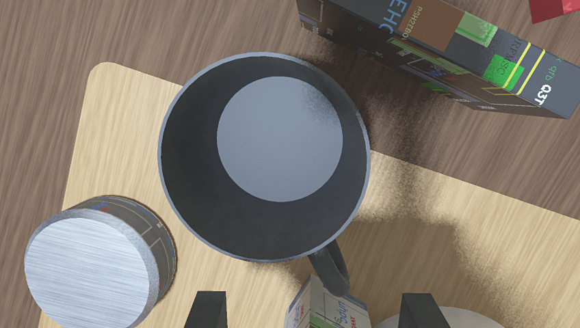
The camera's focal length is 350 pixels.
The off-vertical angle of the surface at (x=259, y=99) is 90°.
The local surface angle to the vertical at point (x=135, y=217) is 0°.
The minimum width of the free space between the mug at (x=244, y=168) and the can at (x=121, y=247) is 5.3 centimeters.
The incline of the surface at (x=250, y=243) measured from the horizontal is 90°.
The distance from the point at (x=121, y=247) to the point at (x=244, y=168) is 8.5 centimeters.
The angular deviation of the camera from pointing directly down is 12°.
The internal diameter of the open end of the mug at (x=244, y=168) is 8.6 centimeters.
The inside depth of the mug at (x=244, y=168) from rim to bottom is 7.1 centimeters.
